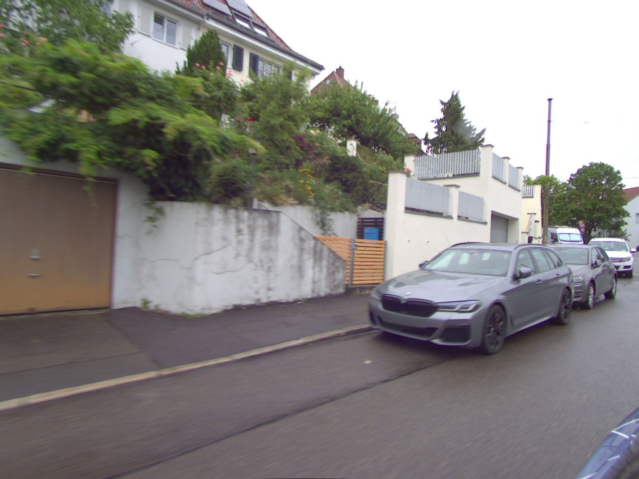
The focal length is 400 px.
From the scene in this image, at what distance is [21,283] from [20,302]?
29 centimetres

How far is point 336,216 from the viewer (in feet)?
35.6

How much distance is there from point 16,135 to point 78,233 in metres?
1.72

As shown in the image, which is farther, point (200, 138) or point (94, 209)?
point (94, 209)

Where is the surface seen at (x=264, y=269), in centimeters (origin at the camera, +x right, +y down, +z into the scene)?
(-111, 58, 788)

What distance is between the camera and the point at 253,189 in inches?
375

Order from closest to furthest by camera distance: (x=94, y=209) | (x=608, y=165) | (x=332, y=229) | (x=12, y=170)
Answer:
(x=12, y=170), (x=94, y=209), (x=332, y=229), (x=608, y=165)

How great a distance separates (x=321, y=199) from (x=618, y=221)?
72.9 metres

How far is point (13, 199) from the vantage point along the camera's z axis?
6.11 metres

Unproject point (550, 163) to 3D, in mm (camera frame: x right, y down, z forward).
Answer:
(15720, -5003, 27608)

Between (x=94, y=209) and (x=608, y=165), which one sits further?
(x=608, y=165)

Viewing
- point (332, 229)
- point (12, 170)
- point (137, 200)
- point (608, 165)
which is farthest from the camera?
point (608, 165)

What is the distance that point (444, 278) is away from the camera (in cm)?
601

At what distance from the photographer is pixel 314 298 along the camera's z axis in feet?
28.4

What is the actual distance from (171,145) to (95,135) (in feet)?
4.34

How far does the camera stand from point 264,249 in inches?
310

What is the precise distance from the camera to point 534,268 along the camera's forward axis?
6536 mm

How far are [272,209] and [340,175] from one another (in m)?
3.34

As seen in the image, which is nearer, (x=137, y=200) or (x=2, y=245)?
(x=2, y=245)

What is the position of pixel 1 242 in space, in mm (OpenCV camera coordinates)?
(-4970, 46, 6029)

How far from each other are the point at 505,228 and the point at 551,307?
11.9m

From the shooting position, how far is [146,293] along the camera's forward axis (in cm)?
731

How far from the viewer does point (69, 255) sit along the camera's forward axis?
6639 millimetres
